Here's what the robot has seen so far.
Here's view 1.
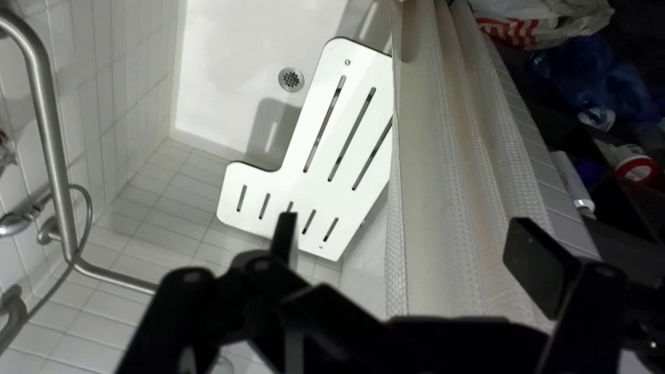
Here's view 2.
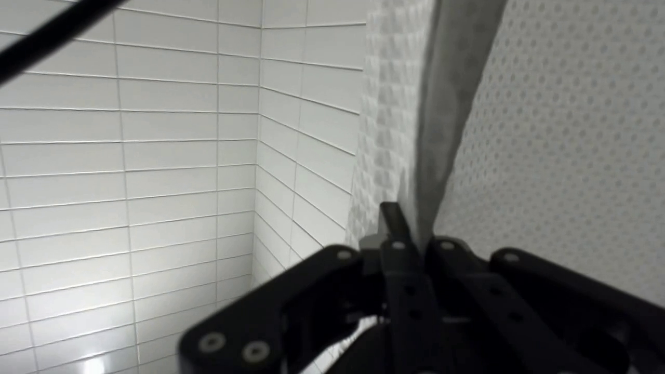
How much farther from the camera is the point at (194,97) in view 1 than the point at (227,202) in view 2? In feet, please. 2.4 ft
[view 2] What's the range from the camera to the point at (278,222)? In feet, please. 3.4 ft
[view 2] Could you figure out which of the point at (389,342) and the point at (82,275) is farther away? the point at (82,275)
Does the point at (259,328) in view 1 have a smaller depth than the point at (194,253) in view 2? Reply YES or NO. YES
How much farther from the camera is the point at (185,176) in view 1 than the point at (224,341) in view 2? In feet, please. 5.6 ft
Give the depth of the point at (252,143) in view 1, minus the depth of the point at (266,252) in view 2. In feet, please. 2.9 ft
